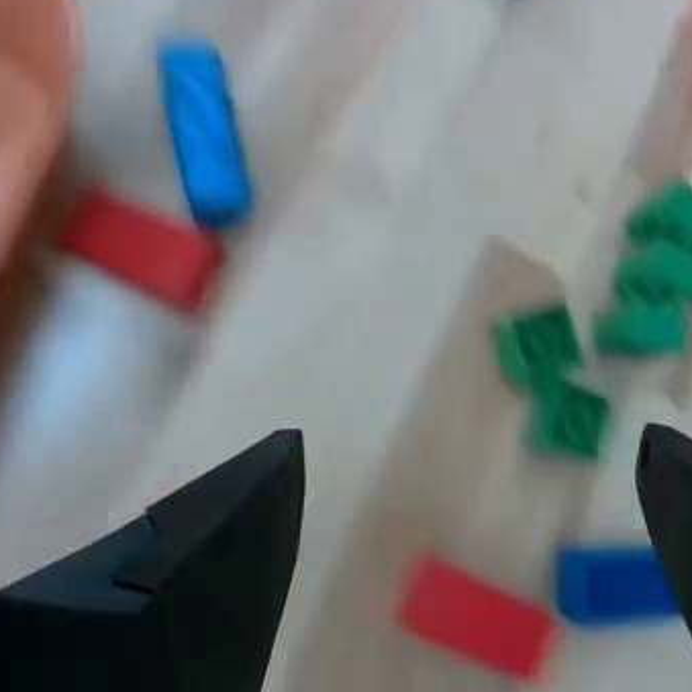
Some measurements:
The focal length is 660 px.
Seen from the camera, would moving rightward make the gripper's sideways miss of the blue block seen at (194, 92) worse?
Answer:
Yes.
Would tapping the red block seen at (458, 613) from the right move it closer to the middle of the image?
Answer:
Yes.
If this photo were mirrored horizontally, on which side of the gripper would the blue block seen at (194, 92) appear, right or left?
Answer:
Right.
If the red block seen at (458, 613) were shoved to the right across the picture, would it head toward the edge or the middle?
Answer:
The edge.
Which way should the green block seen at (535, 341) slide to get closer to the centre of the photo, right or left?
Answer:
Left.
